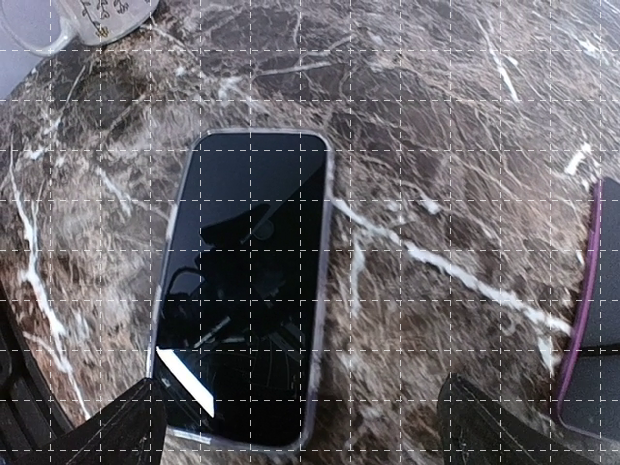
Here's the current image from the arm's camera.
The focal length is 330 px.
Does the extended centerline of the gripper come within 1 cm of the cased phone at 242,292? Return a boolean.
False
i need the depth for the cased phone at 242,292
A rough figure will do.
Looks like 14 cm.
